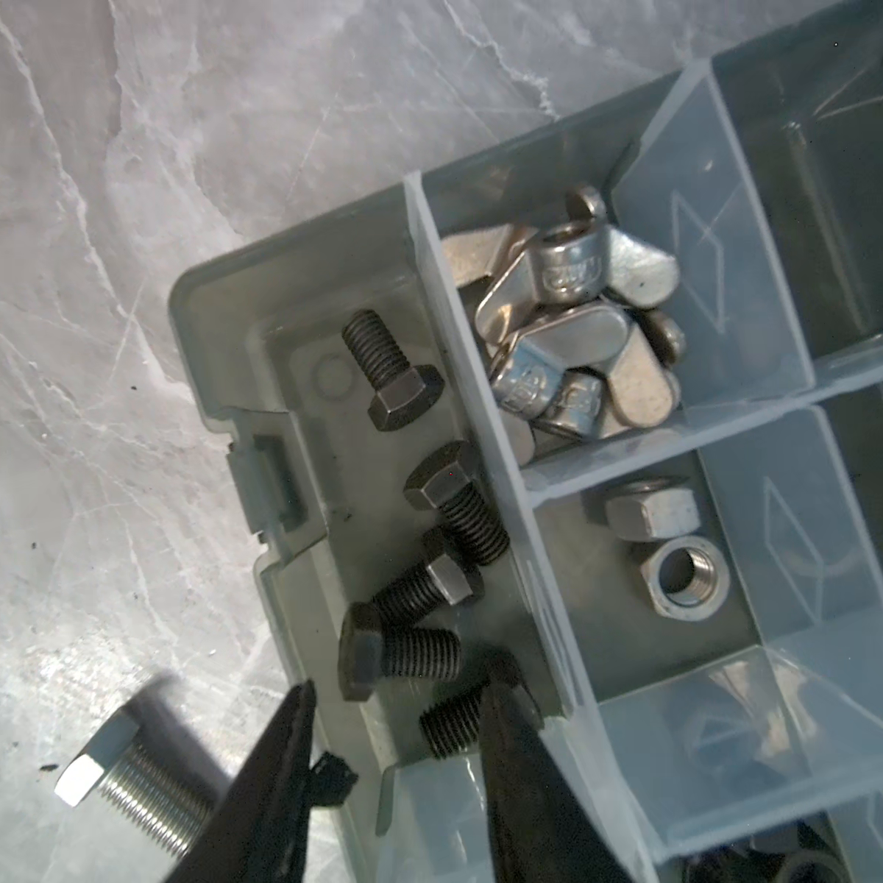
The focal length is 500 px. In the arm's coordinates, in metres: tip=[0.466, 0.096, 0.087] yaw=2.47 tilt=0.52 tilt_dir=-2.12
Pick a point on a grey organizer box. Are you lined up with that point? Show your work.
Grey organizer box: pixel (711, 733)
Going straight down, the gripper lands at: (406, 618)
Error right in the image: about 0.079 m
Error up in the image: about -0.022 m
Image right, in the arm's axes = (cos(yaw), sin(yaw)) = (cos(2.47), sin(2.47)) = (-0.783, 0.622)
Image up, in the arm's axes = (-sin(yaw), cos(yaw)) = (-0.622, -0.783)
Move = error right * image right + error up * image up = 0.079 * (-0.783, 0.622) + (-0.022) * (-0.622, -0.783) = (-0.048, 0.066) m
Target = tip + move = (0.466, 0.096) + (-0.048, 0.066) = (0.418, 0.162) m
Length of the move = sqrt((-0.048)^2 + 0.066^2) = 0.082 m
Lined up (within 0.02 m)? 0.082 >= 0.02, so no
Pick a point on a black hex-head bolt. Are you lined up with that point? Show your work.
Black hex-head bolt: pixel (407, 388)
Going straight down, the gripper lands at: (406, 618)
Error right in the image: about 0.000 m
Error up in the image: about 0.064 m
Image right, in the arm's axes = (cos(yaw), sin(yaw)) = (cos(2.47), sin(2.47)) = (-0.783, 0.622)
Image up, in the arm's axes = (-sin(yaw), cos(yaw)) = (-0.622, -0.783)
Move = error right * image right + error up * image up = 0.000 * (-0.783, 0.622) + 0.064 * (-0.622, -0.783) = (-0.040, -0.050) m
Target = tip + move = (0.466, 0.096) + (-0.040, -0.050) = (0.426, 0.046) m
Length of the move = sqrt((-0.040)^2 + (-0.050)^2) = 0.064 m
Lined up (within 0.02 m)? 0.064 >= 0.02, so no
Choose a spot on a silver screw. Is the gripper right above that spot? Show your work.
Silver screw: pixel (112, 764)
Going straight down, the gripper lands at: (406, 618)
Error right in the image: about -0.089 m
Error up in the image: about -0.042 m
Image right, in the arm's axes = (cos(yaw), sin(yaw)) = (cos(2.47), sin(2.47)) = (-0.783, 0.622)
Image up, in the arm's axes = (-sin(yaw), cos(yaw)) = (-0.622, -0.783)
Move = error right * image right + error up * image up = -0.089 * (-0.783, 0.622) + (-0.042) * (-0.622, -0.783) = (0.096, -0.022) m
Target = tip + move = (0.466, 0.096) + (0.096, -0.022) = (0.562, 0.074) m
Length of the move = sqrt(0.096^2 + (-0.022)^2) = 0.098 m
Lined up (within 0.02 m)? 0.098 >= 0.02, so no
